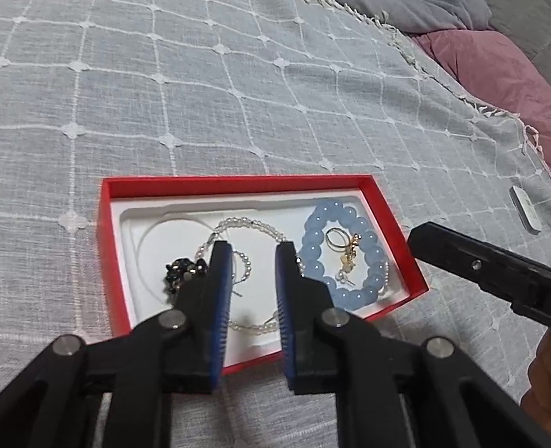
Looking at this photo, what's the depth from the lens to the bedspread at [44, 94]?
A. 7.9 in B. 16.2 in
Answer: A. 7.9 in
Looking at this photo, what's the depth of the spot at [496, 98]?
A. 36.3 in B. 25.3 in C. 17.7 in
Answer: B. 25.3 in
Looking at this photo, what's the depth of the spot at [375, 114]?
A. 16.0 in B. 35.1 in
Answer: A. 16.0 in
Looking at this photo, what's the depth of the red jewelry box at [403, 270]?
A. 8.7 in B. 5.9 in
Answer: A. 8.7 in
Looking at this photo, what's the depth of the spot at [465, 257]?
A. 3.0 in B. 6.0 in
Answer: B. 6.0 in
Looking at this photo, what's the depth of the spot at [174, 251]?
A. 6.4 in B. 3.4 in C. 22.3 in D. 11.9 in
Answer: A. 6.4 in
